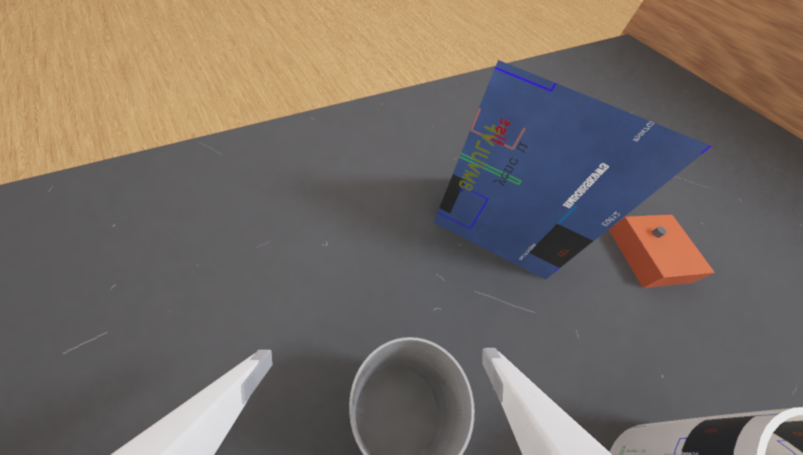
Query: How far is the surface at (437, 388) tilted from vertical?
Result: 3°
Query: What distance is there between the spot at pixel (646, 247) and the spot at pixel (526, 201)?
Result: 15 centimetres
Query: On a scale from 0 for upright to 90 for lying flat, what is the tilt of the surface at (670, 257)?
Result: 90°
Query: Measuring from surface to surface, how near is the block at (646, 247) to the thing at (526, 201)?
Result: 5 centimetres
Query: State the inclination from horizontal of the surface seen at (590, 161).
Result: 90°
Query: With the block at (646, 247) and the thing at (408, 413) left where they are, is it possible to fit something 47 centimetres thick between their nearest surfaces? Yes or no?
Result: no
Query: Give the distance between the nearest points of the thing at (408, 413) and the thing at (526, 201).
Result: 12 centimetres
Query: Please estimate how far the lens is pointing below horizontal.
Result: 55°
